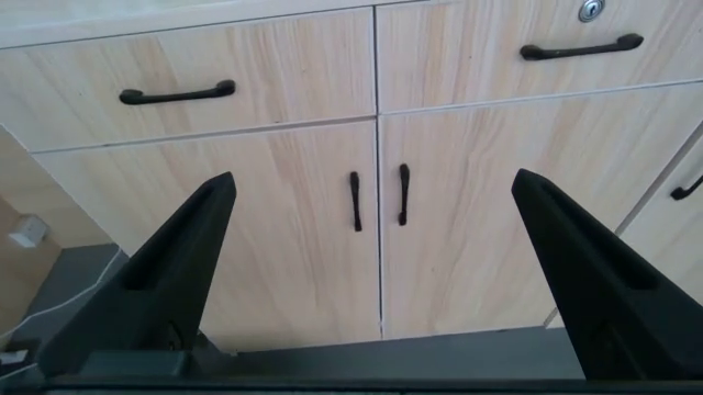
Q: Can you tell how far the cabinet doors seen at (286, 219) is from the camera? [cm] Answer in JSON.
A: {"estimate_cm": 58.5}
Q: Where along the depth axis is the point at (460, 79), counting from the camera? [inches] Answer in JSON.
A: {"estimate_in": 16.5}
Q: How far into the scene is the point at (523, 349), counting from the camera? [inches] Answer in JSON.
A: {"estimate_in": 42.2}
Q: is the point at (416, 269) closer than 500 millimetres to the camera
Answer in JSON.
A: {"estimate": false}
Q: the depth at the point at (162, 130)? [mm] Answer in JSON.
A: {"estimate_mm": 425}
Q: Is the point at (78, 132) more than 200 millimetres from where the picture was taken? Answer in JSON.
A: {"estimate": true}
